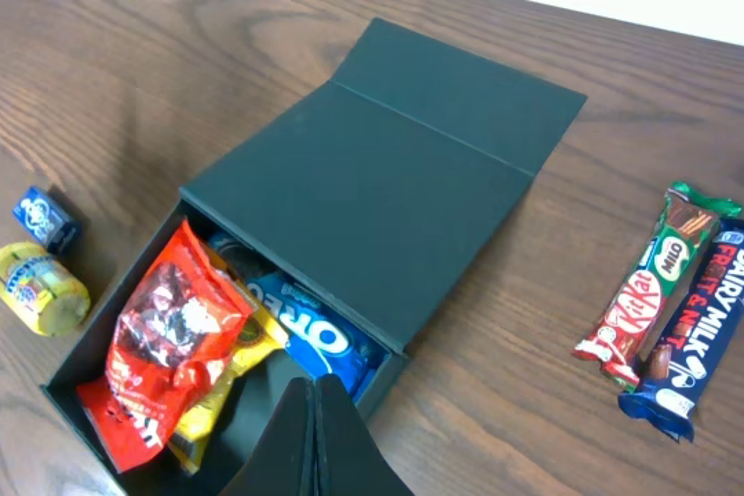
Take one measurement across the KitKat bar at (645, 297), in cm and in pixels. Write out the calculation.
Real size: about 13.2 cm
Endpoints: (602, 370), (706, 198)
Apparent size = sqrt((706 - 602)^2 + (370 - 198)^2) = 201 px
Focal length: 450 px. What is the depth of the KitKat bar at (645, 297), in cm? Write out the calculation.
Distance from the camera = focal length * real size / apparent size = 450 * 13.2 / 201 = 29.6 cm
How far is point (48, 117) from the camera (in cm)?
53.1
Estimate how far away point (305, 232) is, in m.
0.309
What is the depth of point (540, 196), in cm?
33.4
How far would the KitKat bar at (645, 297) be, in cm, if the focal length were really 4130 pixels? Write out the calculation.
Distance from the camera = focal length * real size / apparent size = 4130 * 13.2 / 201 = 271.2 cm
